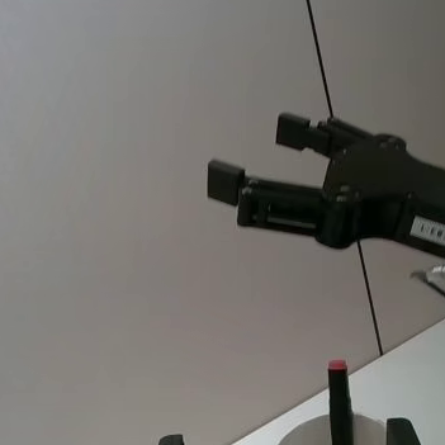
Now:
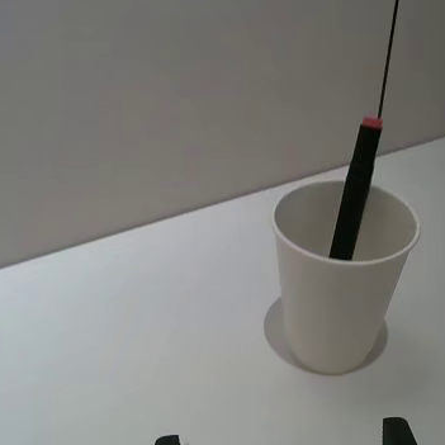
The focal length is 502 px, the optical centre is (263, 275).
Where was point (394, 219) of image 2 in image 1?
[379, 440]
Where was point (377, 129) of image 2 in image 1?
[342, 370]
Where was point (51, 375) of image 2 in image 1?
out of view
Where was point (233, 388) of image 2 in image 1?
out of view
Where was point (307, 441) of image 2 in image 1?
out of view
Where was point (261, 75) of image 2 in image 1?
[258, 318]
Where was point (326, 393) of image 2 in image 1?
out of view
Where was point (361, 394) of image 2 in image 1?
out of view
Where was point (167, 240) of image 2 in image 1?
out of view
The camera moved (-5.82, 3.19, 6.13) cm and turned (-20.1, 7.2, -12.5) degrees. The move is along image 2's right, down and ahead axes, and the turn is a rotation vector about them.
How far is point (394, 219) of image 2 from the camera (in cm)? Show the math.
Match in image 1: (379, 440)
Lens distortion: small
Without the rotation = (379, 440) rotated by (20.1, -7.2, 12.5) degrees = (292, 271)
Shift in x = 292 − 394 = -102 px
Pixels from centre = 292 − 263 = 29 px
Depth = (focal length × move right − pixels from centre × move ahead) / shift = (502 × (-5.82) − 29 × 6.13) / (-102) = (-2921.64 − 177.77) / (-102) = -3099.41 / (-102) = 30.4 cm
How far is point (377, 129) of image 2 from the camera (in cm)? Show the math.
Match in image 1: (342, 370)
Lens distortion: small
Without the rotation = (342, 370) rotated by (20.1, -7.2, 12.5) degrees = (275, 201)
Shift in x = 275 − 377 = -102 px
Pixels from centre = 275 − 263 = 12 px
Depth = (focal length × move right − pixels from centre × move ahead) / shift = (502 × (-5.82) − 12 × 6.13) / (-102) = (-2921.64 − 73.56) / (-102) = -2995.2 / (-102) = 29.4 cm
